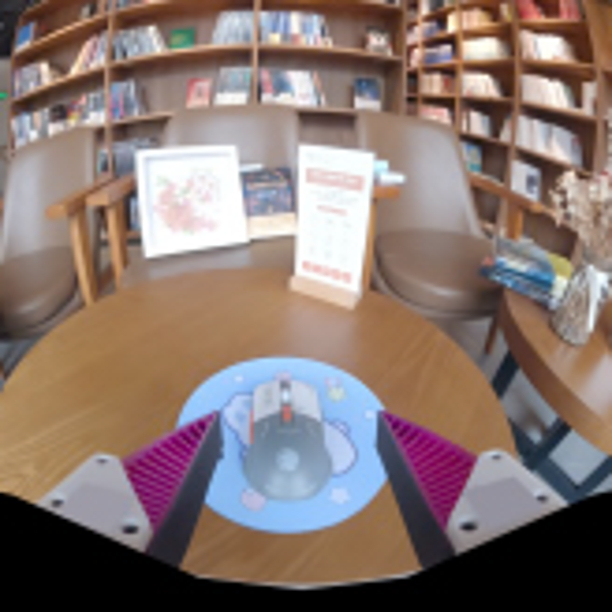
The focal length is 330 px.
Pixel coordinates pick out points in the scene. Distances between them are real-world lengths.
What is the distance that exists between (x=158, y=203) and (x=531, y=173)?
92.95 inches

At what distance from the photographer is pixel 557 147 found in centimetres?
144.7

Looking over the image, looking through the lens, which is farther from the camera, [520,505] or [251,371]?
[251,371]

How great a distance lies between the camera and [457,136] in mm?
1032

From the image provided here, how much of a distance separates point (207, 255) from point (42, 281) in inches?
19.03

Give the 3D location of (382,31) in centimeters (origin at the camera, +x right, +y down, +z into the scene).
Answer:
(46.8, -163.6, 138.6)

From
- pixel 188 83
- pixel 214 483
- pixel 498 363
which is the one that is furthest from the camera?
pixel 188 83

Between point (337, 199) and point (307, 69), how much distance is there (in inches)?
70.35

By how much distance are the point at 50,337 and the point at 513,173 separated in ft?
8.533

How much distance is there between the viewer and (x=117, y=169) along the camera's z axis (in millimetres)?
1559

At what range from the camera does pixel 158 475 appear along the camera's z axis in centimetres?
9.4

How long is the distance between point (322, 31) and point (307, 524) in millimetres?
1997

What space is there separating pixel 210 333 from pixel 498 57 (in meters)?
2.746

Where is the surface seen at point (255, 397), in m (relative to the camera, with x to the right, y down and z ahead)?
(-0.046, 0.084, 0.291)

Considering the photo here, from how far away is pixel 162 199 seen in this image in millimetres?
755

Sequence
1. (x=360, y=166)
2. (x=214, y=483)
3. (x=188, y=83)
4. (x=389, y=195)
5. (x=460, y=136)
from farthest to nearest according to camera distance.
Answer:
(x=460, y=136), (x=188, y=83), (x=389, y=195), (x=360, y=166), (x=214, y=483)

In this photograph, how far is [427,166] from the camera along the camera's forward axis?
102.5cm

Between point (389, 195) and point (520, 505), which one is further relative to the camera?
point (389, 195)

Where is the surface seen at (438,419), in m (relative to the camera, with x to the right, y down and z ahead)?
(0.135, 0.117, 0.302)

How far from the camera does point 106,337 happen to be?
374mm

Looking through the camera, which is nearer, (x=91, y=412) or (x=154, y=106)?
(x=91, y=412)

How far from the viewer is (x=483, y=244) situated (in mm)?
1010

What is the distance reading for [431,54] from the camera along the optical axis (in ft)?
7.811
